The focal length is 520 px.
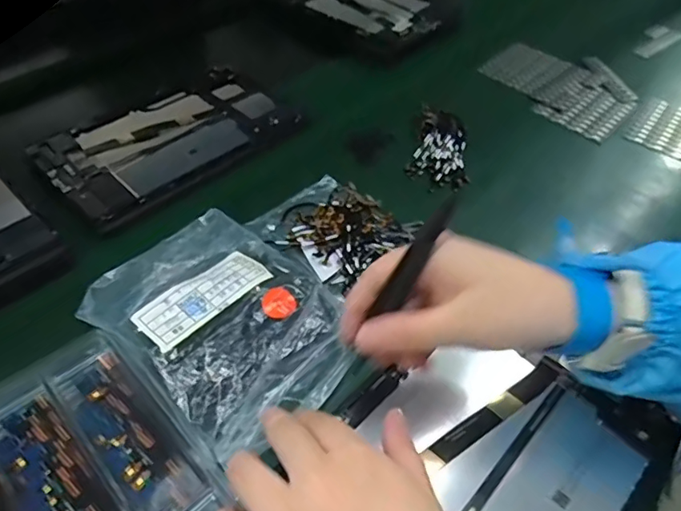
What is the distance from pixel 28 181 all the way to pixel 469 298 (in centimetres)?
40.9

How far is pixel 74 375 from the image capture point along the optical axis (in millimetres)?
336

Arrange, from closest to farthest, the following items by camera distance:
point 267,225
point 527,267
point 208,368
point 527,267, point 208,368, point 267,225

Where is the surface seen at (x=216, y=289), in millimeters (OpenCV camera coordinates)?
(-88, 24, 369)

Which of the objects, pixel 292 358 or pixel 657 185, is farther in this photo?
pixel 657 185

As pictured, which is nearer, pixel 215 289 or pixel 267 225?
pixel 215 289

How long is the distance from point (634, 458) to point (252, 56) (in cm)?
86.1

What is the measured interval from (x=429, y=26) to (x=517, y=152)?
249 mm

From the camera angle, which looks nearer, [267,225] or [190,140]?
[267,225]

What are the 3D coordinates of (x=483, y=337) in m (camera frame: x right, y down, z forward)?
(0.068, 0.039, 0.249)

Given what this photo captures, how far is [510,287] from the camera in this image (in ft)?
0.821

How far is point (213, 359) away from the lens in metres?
0.341

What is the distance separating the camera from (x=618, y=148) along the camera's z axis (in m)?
0.542

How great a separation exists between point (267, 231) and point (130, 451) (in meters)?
0.198

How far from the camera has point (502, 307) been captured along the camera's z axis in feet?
0.813

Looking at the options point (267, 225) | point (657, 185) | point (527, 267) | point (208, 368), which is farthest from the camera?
point (657, 185)

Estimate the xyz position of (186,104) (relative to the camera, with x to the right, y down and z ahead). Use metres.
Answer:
(-0.166, -0.162, 0.560)

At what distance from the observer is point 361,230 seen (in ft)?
1.443

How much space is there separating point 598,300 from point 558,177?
0.277m

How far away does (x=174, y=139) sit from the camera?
0.520m

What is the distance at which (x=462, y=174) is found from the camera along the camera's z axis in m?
0.496

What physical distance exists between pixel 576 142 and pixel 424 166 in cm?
17.4

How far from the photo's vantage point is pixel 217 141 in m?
0.520
